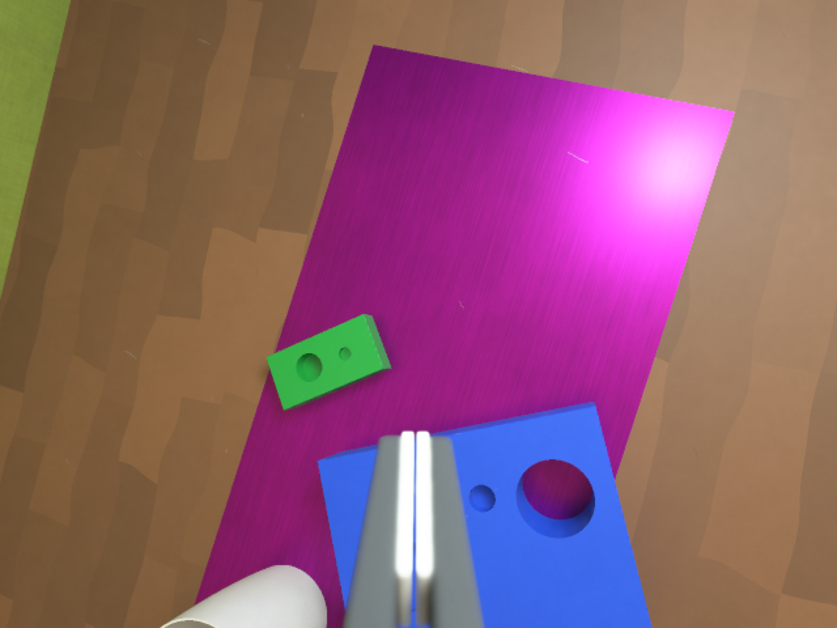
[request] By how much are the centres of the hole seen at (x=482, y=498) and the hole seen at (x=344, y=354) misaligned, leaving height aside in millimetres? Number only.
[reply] 147
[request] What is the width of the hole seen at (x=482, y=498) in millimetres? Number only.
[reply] 18
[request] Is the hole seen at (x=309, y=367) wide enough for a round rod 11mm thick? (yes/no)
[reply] Yes
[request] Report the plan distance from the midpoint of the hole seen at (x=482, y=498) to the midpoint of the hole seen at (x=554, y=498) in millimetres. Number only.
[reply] 48
